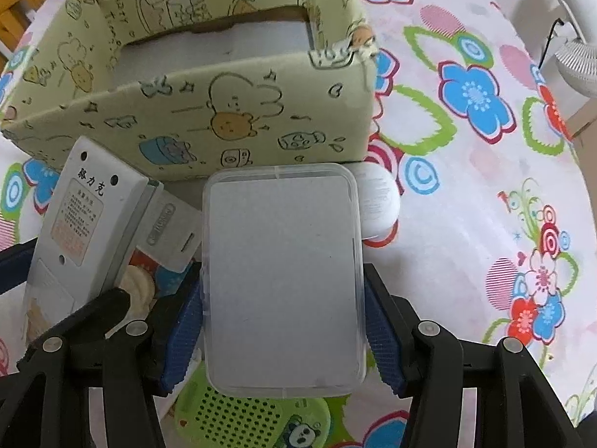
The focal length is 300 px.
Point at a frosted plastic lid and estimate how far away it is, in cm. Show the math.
Position in the image: (281, 261)
Edge pixels: (202, 285), (363, 278)
Apparent size = sqrt((363 - 202)^2 + (285 - 278)^2) = 161 px
Physical size ≈ 5.6 cm
Distance = focal length * physical size / apparent size = 300 * 5.6 / 161 = 10.4 cm
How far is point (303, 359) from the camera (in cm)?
9.0
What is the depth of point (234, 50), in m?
0.224
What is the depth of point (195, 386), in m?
0.145
